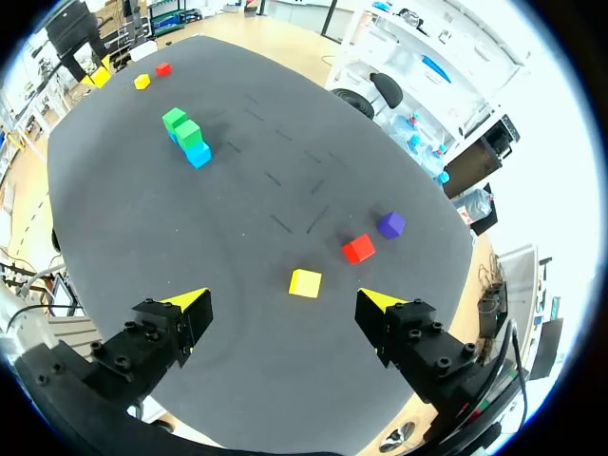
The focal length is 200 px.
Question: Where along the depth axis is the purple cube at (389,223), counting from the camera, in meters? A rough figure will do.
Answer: 0.28 m.

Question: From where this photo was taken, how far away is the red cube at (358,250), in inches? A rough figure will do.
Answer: 10 in.

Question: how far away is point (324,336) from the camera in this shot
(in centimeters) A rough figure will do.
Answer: 24 cm.

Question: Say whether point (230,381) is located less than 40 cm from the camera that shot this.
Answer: Yes.

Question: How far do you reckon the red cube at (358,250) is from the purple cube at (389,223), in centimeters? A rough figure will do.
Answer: 7 cm.

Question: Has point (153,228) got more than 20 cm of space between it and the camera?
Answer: Yes.

